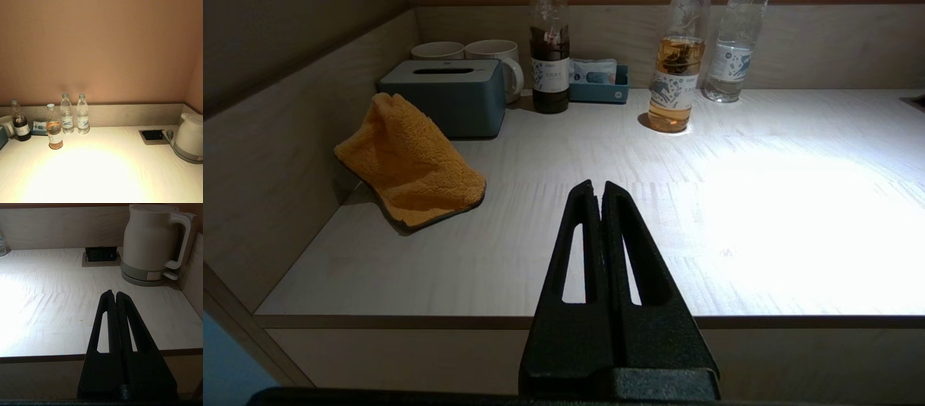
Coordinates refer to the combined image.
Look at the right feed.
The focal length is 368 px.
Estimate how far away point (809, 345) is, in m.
0.337
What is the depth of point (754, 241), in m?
0.385
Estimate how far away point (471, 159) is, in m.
0.511
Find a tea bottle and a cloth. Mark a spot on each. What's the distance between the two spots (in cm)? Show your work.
Tea bottle: at (676, 74), depth ≈ 51.9 cm
Cloth: at (410, 160), depth ≈ 39.6 cm
Difference across the image ≈ 35.3 cm
Depth difference = 51.9 − 39.6 = 12.3 cm
Distance = √(difference across the image² + depth difference²) = √(35.3² + 12.3²) = 37.4 cm
